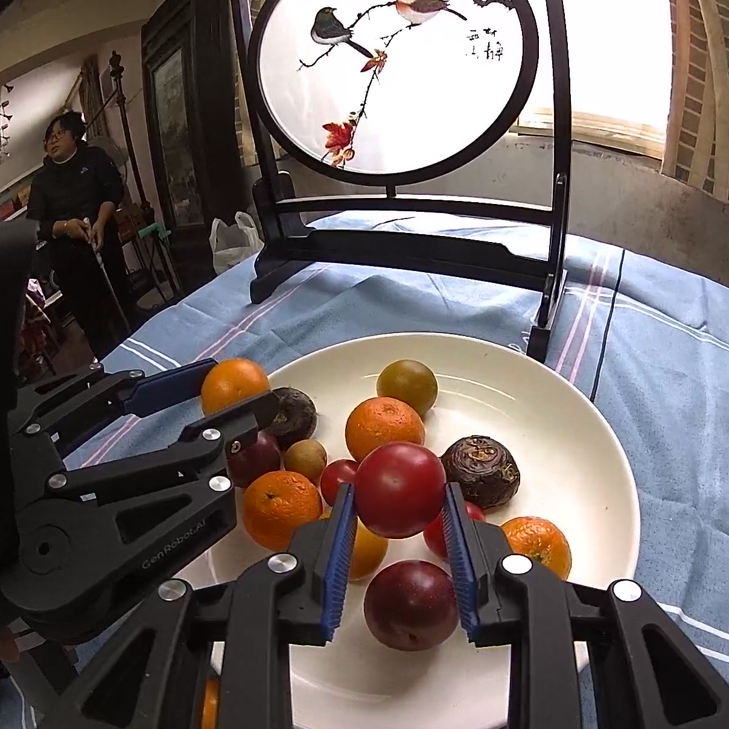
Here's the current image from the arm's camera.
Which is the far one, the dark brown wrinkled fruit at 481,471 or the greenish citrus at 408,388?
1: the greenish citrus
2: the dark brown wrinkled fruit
1

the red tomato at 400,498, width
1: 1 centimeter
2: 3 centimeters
2

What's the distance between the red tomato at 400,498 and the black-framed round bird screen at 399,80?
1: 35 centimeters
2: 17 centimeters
1

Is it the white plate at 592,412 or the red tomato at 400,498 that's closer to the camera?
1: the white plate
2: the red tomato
2

